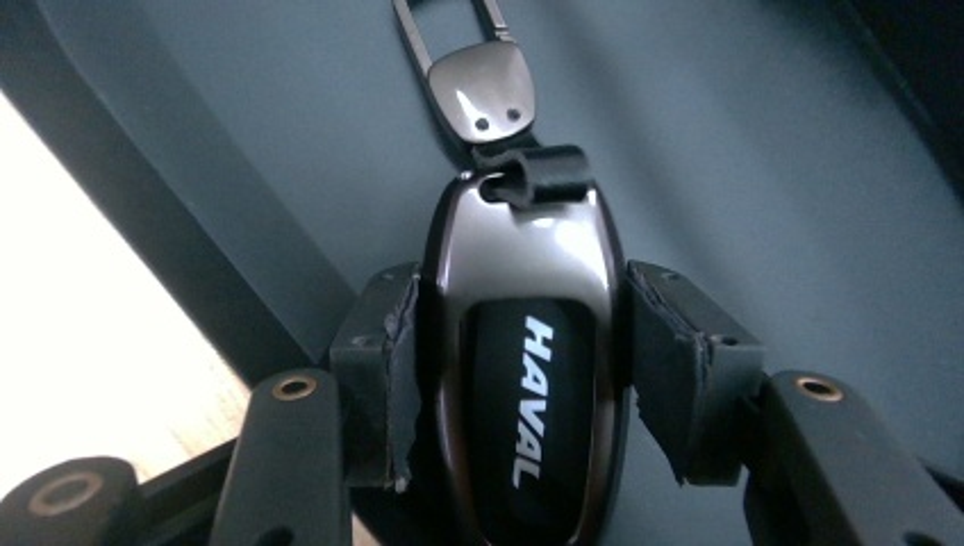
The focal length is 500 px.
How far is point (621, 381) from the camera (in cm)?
8.7
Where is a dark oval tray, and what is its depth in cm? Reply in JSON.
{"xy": [726, 137], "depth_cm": 11.7}
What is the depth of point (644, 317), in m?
0.083
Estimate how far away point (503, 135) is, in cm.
10.7
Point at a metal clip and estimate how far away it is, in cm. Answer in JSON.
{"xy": [478, 87], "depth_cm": 10.7}
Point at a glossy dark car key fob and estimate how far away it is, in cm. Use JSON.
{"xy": [524, 351], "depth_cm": 8.5}
